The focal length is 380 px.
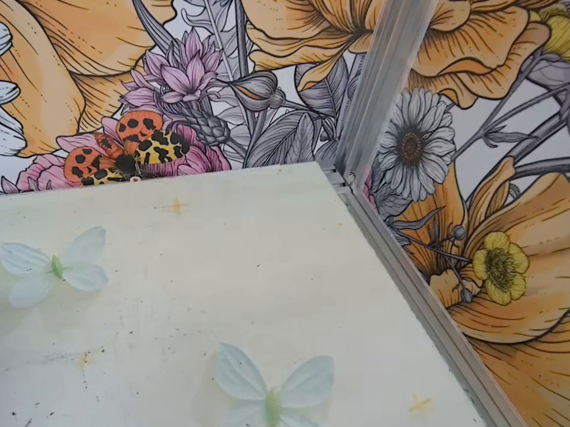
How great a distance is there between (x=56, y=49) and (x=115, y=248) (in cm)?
19.2

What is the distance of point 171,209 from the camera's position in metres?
0.426

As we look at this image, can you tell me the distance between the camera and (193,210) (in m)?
0.431

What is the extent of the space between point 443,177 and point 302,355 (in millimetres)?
246

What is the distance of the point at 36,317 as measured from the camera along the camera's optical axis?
0.304 meters

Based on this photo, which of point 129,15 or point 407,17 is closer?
point 129,15

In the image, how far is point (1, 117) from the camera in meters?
0.373

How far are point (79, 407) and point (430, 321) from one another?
1.105 feet

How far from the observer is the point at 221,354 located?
317mm

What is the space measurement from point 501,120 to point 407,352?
8.44 inches

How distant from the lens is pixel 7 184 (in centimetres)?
41.8

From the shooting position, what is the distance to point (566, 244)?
13.15 inches

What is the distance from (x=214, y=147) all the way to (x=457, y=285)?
326mm

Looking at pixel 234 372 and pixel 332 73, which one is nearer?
pixel 234 372

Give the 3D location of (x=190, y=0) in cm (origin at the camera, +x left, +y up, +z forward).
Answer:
(9.6, 19.4, 38.1)

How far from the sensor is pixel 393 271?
0.438 meters

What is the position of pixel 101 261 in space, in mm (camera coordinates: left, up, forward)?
(188, -46, 359)

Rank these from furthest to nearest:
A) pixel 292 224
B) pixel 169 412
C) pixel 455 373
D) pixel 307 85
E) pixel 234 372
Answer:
pixel 307 85
pixel 292 224
pixel 455 373
pixel 234 372
pixel 169 412

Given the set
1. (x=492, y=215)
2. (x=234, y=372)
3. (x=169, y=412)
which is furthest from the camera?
(x=492, y=215)

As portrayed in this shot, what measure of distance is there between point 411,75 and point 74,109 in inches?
15.04

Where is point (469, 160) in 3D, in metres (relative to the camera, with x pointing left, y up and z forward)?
(-0.181, 0.047, 0.416)

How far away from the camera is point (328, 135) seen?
55.4 centimetres

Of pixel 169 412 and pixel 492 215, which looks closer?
pixel 169 412
